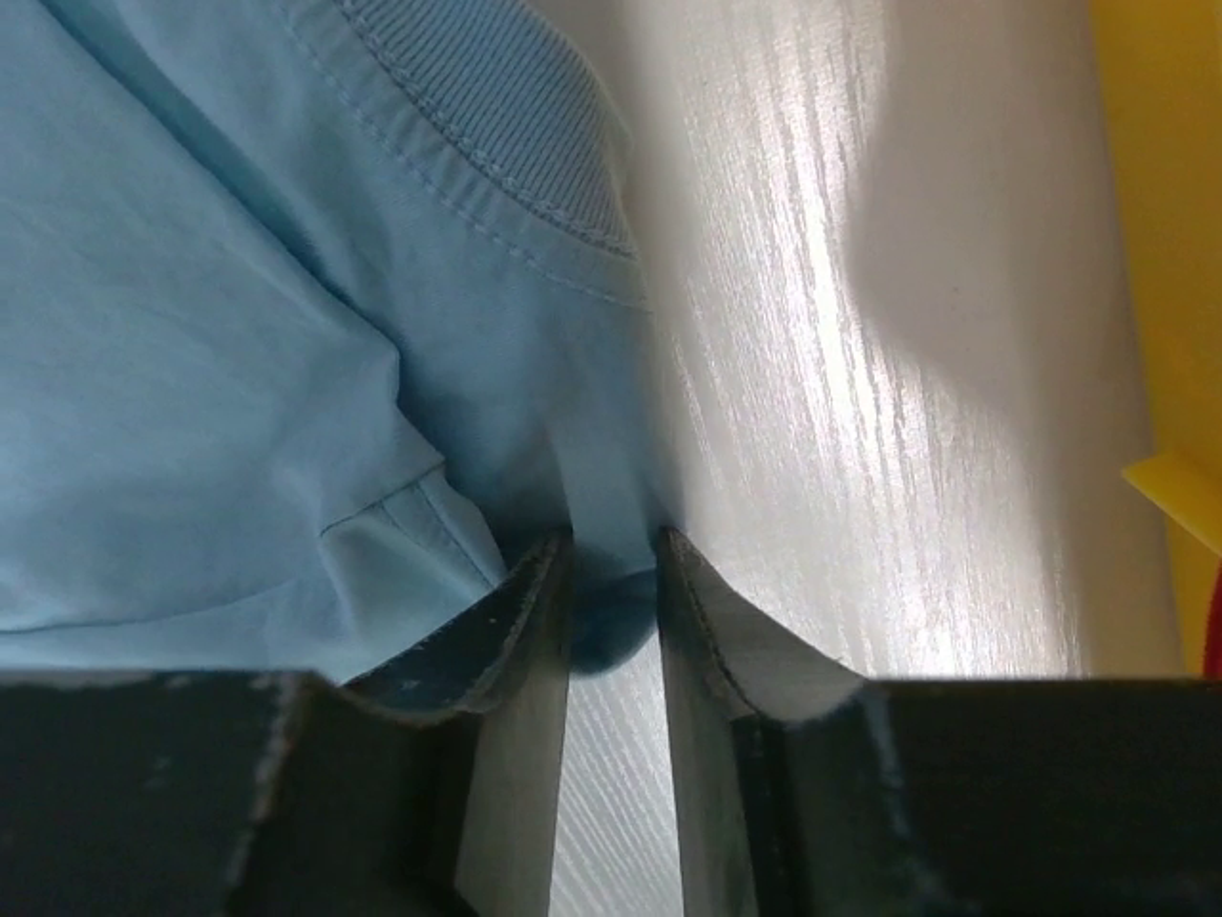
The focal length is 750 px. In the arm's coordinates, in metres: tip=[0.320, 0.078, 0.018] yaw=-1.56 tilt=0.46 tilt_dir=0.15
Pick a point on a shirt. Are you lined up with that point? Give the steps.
Shirt: pixel (287, 325)
Where the gripper would land: (611, 529)
Offset right in the image ≈ -0.058 m
Offset up in the image ≈ 0.043 m
Image right, in the arm's axes = (cos(yaw), sin(yaw)) = (cos(-1.56), sin(-1.56)) = (0.011, -1.000)
Image up, in the arm's axes = (-sin(yaw), cos(yaw)) = (1.000, 0.011)
Move = offset right × image right + offset up × image up = -0.058 × (0.011, -1.000) + 0.043 × (1.000, 0.011) = (0.042, 0.058) m
New position = tip + move = (0.320, 0.078) + (0.042, 0.058) = (0.362, 0.136) m
Distance to move = √(0.042² + 0.058²) = 0.072 m
Lined up (within 0.02 m)? 0.072 ≥ 0.02, so no
